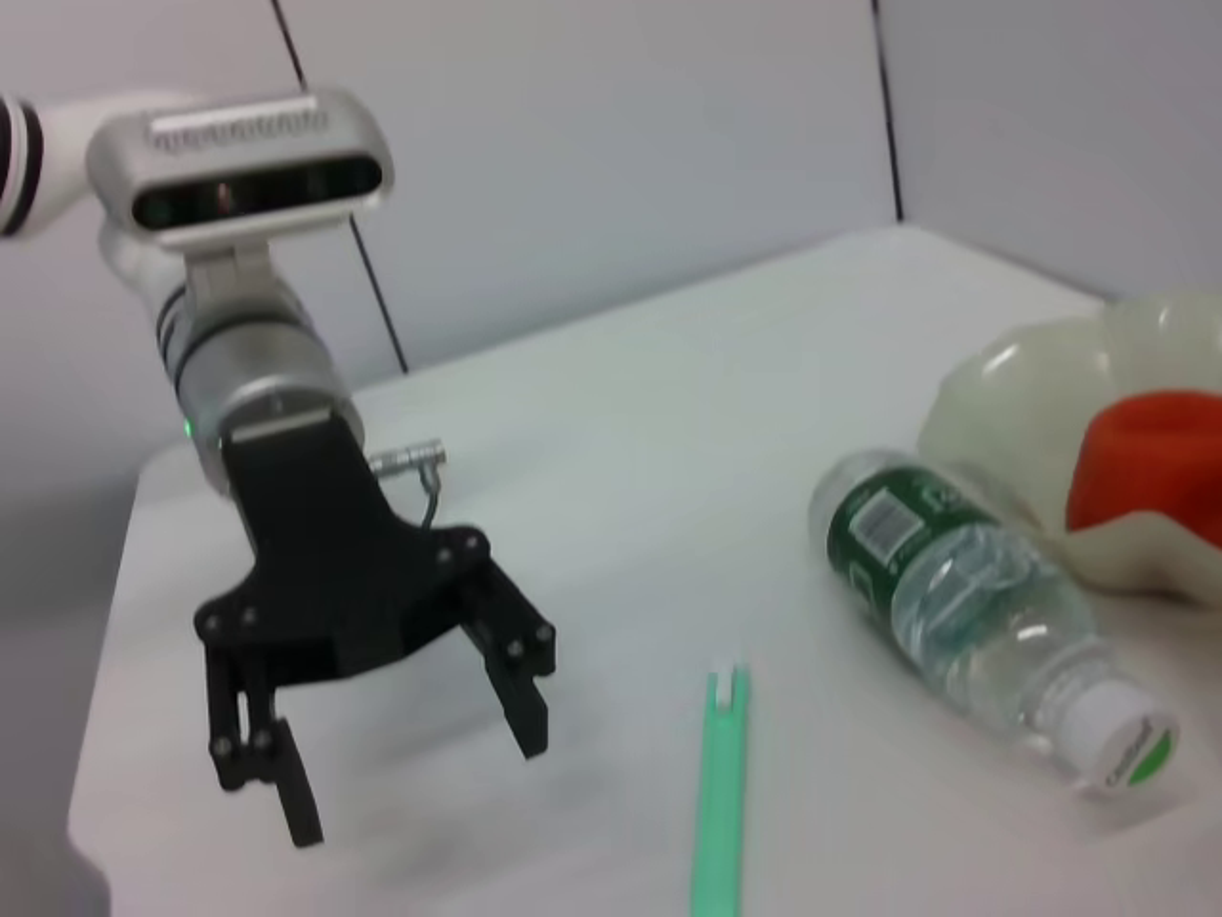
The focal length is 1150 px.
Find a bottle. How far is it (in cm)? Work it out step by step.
Position in the image: (995, 625)
Edges: (933, 689), (1048, 561)
Apparent size = √((1048 - 933)² + (689 - 561)²) = 172 px
Real size ≈ 6.3 cm
Distance = focal length × real size / apparent size = 1150 × 6.3 / 172 = 42.1 cm
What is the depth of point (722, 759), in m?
0.41
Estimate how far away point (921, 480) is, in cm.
45.0
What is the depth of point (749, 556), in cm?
53.8
